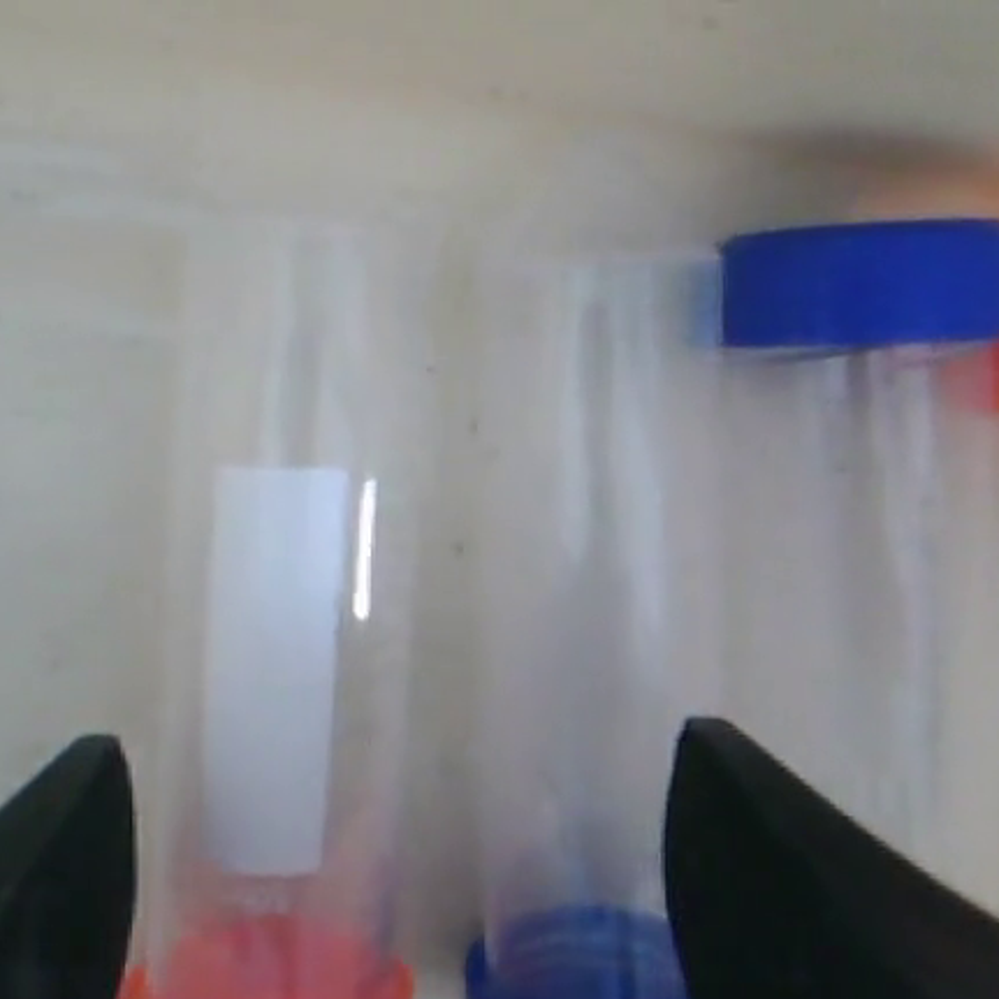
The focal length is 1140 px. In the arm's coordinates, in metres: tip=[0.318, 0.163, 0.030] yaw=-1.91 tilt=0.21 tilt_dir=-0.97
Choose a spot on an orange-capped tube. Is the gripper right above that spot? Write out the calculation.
Orange-capped tube: at (267, 995)
Where the gripper would land: (362, 706)
Gap right in the picture ≈ -0.013 m
Gap up in the picture ≈ -0.025 m
Picture right, in the arm's axes = (cos(yaw), sin(yaw)) = (cos(-1.91), sin(-1.91)) = (-0.333, -0.943)
Picture up, in the arm's axes = (-sin(yaw), cos(yaw)) = (0.943, -0.333)
Move = gap right × picture right + gap up × picture up = -0.013 × (-0.333, -0.943) + (-0.025) × (0.943, -0.333) = (-0.019, 0.021) m
Goal = tip + move = (0.318, 0.163) + (-0.019, 0.021) = (0.299, 0.184) m
Distance to move = √((-0.019)² + 0.021²) = 0.028 m
Lined up (within 0.02 m)? 0.028 ≥ 0.02, so no
